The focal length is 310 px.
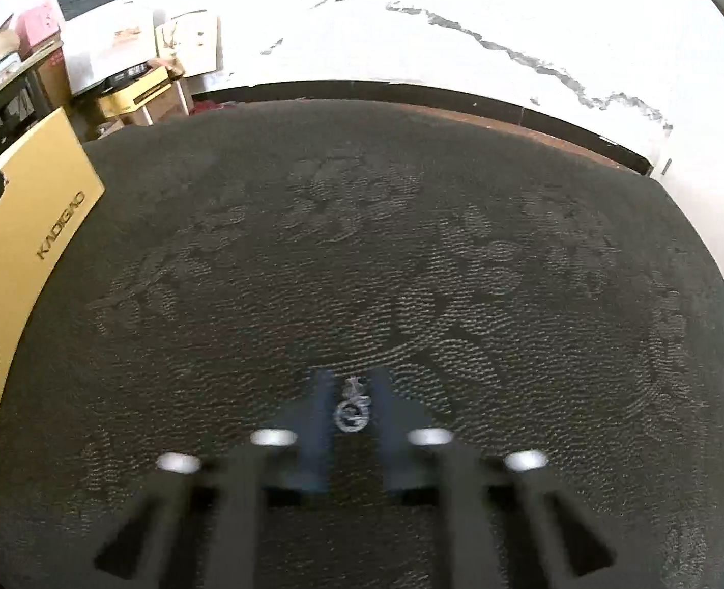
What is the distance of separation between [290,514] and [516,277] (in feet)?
0.516

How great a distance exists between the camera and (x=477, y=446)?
0.110 m

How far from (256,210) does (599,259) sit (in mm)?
230

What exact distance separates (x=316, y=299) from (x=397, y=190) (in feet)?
0.310

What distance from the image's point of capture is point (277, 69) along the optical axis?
1.168 metres

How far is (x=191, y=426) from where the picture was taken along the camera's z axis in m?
0.114

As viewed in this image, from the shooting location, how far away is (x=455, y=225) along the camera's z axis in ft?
0.579

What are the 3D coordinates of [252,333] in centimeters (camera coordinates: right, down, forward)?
(-5.2, 1.8, 14.0)

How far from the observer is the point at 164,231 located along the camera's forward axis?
0.594 feet

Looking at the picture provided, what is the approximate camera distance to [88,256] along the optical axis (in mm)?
174

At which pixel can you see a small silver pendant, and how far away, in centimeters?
[352, 413], 11.9 centimeters

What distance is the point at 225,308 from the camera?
14.7cm

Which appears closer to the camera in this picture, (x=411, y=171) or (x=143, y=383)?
(x=143, y=383)

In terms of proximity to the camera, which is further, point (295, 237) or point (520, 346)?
point (295, 237)

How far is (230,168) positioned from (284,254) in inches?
4.40

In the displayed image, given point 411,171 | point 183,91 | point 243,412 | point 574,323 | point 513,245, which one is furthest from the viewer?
point 183,91

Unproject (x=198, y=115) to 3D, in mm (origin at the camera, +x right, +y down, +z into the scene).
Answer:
(-197, -221, 297)

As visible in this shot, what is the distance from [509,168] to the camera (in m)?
0.215
